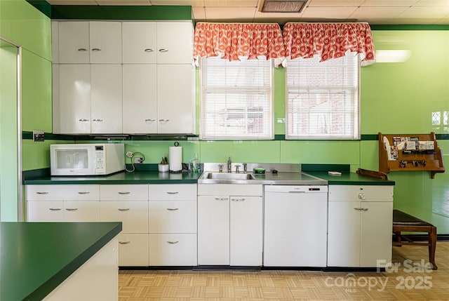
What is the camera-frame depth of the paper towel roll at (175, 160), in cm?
297.7
